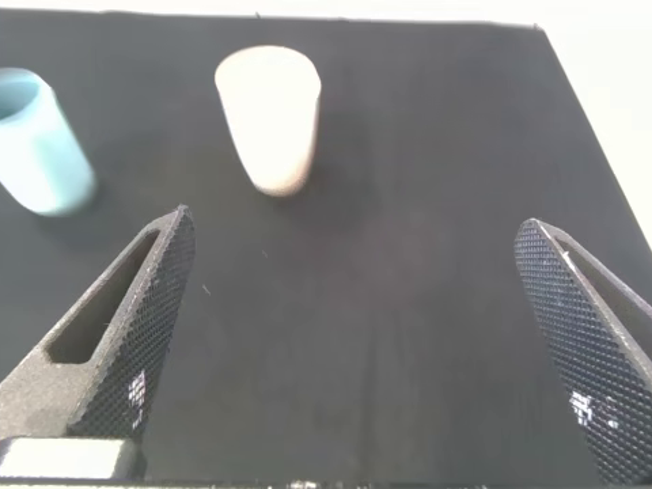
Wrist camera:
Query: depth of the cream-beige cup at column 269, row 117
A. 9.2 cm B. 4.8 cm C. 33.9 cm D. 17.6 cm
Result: C
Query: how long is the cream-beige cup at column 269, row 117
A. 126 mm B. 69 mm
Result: A
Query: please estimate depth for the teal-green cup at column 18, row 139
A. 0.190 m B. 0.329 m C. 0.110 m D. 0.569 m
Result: B
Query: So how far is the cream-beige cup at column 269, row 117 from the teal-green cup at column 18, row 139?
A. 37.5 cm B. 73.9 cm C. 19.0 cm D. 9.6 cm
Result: C
